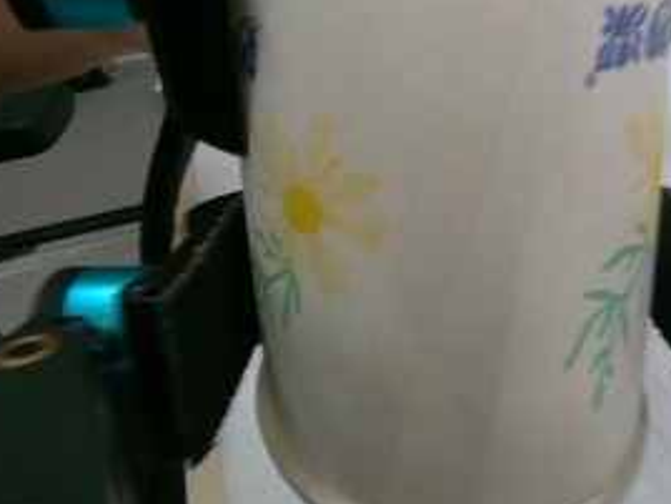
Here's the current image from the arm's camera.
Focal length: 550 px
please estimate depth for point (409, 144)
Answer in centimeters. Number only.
7.2

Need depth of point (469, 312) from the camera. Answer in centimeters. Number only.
6.9

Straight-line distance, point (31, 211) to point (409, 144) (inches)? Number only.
66.2

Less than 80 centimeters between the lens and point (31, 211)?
No

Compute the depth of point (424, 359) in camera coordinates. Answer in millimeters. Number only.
73

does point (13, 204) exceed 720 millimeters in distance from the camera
Yes

